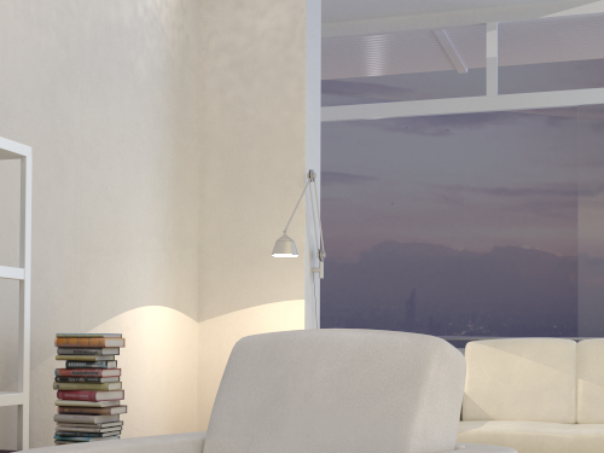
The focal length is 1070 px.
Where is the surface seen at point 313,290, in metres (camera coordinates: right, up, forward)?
(0.07, -0.41, 6.80)

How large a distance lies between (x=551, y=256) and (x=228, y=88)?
9198 millimetres

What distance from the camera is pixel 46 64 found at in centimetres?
508

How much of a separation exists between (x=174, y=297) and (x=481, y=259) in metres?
8.80

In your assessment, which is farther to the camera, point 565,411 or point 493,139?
point 493,139

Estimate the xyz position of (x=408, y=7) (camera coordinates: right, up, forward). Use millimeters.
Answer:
(874, 1790, 9041)

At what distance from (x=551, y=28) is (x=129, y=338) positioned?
519 centimetres

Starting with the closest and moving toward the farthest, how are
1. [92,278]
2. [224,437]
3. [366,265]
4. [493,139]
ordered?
[224,437] < [92,278] < [366,265] < [493,139]

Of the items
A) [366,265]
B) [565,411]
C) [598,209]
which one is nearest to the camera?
[565,411]

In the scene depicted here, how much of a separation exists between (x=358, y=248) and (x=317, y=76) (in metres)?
7.05

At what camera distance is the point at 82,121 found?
5.41 m

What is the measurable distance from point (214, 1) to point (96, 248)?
7.25ft

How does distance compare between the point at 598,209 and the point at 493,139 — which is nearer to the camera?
the point at 598,209

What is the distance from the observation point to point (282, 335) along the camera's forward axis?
275 cm

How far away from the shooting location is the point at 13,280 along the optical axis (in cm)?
472

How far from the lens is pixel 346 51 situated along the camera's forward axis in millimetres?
10029

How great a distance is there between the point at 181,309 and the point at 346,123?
7.80 m

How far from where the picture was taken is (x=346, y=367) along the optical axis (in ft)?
8.40

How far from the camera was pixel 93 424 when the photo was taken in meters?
4.56

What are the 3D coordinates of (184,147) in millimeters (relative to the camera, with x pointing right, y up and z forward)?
(-732, 484, 6673)

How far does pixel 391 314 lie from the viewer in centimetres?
1403

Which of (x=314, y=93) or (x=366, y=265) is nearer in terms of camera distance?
(x=314, y=93)

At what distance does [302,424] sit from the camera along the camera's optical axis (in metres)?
2.55
